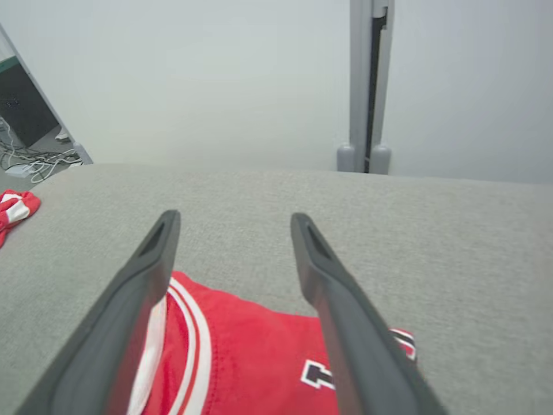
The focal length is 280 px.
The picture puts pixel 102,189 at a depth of 44.9cm.
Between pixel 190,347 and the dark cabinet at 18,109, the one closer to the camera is pixel 190,347.
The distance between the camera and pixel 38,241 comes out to 36.2cm.
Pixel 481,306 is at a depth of 22.7cm.
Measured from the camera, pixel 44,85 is 81.3cm away.
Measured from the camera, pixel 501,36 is 44.5cm away.
